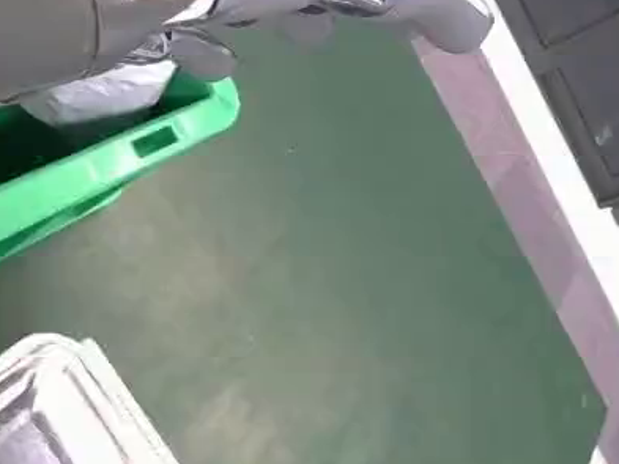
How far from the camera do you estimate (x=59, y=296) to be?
35.6 centimetres

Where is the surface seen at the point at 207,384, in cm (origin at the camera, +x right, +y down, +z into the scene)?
(-6.0, 9.0, 40.1)

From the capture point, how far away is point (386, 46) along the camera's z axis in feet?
2.07

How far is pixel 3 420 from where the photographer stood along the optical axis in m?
0.24

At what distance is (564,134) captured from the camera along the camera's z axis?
2528 millimetres

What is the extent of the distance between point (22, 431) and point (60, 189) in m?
0.09

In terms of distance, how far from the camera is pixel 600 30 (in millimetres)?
2338

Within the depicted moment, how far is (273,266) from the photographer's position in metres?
0.46

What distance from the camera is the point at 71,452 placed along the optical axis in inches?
9.81

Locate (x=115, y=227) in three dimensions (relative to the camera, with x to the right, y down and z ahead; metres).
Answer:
(-0.112, -0.003, 0.389)

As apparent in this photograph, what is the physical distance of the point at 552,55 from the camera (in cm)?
246.1

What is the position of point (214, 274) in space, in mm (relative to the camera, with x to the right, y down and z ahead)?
(-60, 27, 427)

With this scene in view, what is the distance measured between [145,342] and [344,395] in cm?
15.5

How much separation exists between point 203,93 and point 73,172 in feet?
0.27

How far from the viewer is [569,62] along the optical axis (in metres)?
2.44
